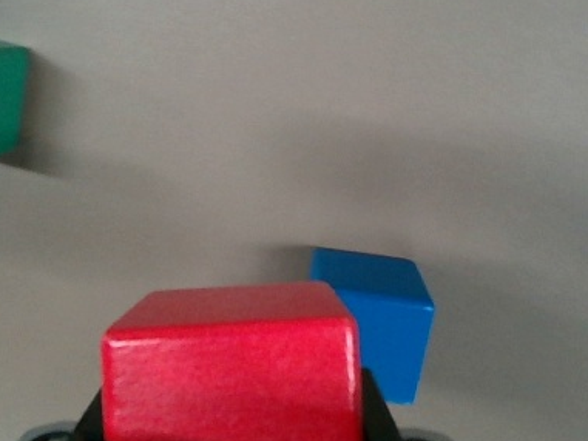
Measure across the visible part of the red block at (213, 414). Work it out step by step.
Actual size: about 5.2 cm
Edge pixels: (102, 414), (361, 414)
Size in the image = 361 - 102 = 259 px
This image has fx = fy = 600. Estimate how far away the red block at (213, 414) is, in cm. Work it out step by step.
Distance from the camera = focal length * actual size / size in the image = 600 * 5.2 / 259 = 12.0 cm
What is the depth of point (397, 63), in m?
0.27
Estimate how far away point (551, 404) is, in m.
0.30
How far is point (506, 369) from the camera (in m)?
0.30
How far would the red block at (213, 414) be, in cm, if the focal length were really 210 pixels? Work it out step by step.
Distance from the camera = focal length * actual size / size in the image = 210 * 5.2 / 259 = 4.2 cm
